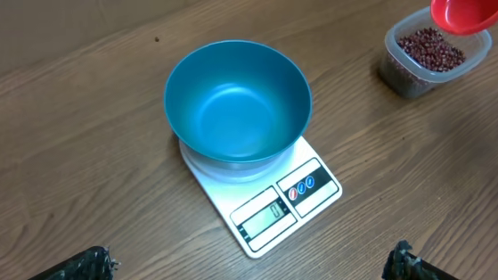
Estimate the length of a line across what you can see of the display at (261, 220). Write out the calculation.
True size ≈ 5.2 cm
Endpoints: (246, 231), (280, 207)
Size in pixels = sqrt((280 - 246)^2 + (231 - 207)^2) = 42 px
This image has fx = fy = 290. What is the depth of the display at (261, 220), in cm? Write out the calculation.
Distance = focal length * true size / size in pixels = 290 * 5.2 / 42 = 35.9 cm
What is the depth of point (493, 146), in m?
0.448
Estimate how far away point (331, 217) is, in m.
0.380
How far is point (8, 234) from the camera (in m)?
0.342
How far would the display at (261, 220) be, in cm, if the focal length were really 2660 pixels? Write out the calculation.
Distance = focal length * true size / size in pixels = 2660 * 5.2 / 42 = 329.3 cm
